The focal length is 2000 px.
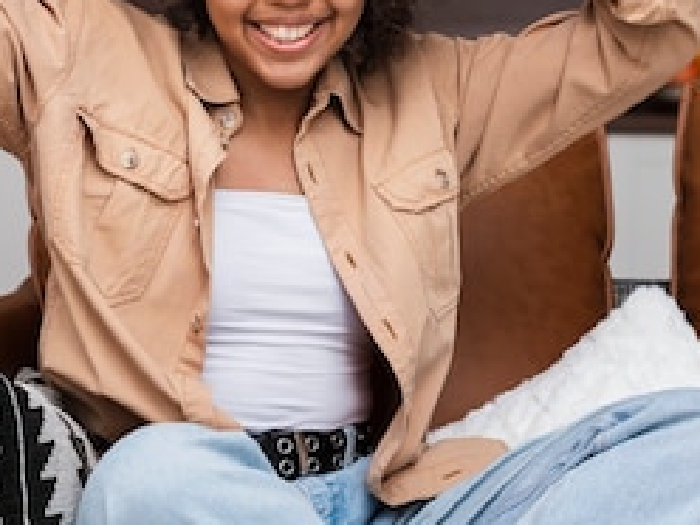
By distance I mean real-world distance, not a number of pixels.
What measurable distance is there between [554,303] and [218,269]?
1.86 ft

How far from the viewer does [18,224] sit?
317 cm

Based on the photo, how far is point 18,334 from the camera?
199 centimetres

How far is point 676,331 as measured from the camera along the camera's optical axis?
83.3 inches

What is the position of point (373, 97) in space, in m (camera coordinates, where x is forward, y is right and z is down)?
(1.95, 0.02, -0.16)

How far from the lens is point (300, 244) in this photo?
1.86m

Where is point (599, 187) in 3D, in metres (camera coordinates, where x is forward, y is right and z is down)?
(2.29, 0.29, -0.09)

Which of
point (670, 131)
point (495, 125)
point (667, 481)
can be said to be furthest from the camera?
point (670, 131)

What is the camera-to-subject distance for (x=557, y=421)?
2.03 m

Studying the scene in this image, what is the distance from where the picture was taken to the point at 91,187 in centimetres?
178

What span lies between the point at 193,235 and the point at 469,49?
39 centimetres

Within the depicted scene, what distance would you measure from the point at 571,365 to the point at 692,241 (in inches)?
9.8

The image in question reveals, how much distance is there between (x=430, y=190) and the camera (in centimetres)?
189

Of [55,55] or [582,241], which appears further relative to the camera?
[582,241]

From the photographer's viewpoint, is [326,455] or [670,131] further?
[670,131]

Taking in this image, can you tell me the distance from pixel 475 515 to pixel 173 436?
33cm

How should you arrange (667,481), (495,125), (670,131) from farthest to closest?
(670,131) > (495,125) > (667,481)

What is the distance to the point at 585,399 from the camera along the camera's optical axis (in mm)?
2048

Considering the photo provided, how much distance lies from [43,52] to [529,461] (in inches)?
22.3

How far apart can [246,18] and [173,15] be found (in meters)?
0.15

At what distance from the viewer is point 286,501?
1530 millimetres

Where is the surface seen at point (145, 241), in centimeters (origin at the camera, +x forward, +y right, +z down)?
(178, -18, -2)
